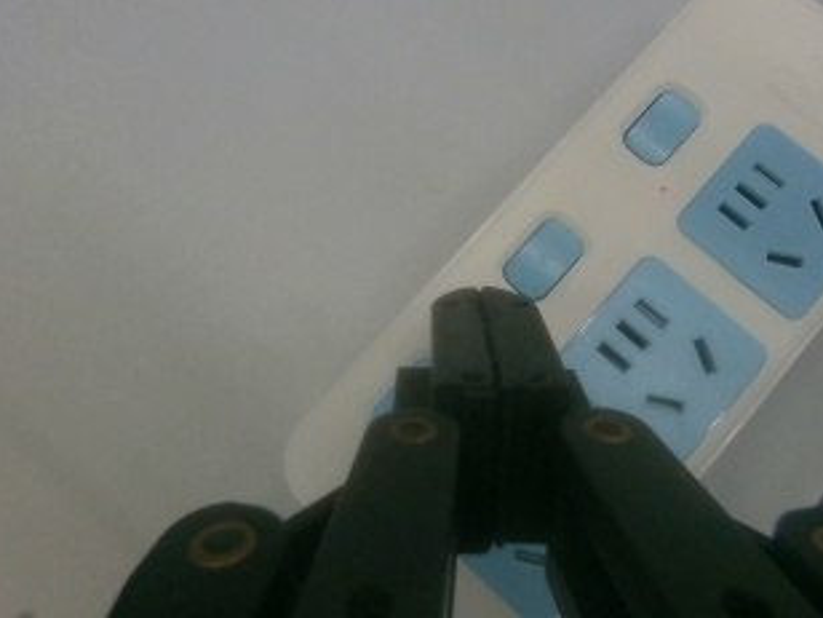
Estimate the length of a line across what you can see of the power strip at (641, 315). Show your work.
Actual size ≈ 7.0 cm
Edges: (513, 196), (750, 417)
Apparent size = √((750 - 513)² + (417 - 196)²) = 324 px
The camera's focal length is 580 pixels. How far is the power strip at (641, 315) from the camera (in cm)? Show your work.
Depth = focal length · actual size / apparent size = 580 · 7.0 / 324 = 12.5 cm
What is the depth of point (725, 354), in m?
0.125
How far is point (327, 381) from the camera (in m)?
0.157
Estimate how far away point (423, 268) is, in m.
0.162
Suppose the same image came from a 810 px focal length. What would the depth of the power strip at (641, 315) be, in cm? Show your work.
Depth = focal length · actual size / apparent size = 810 · 7.0 / 324 = 17.5 cm
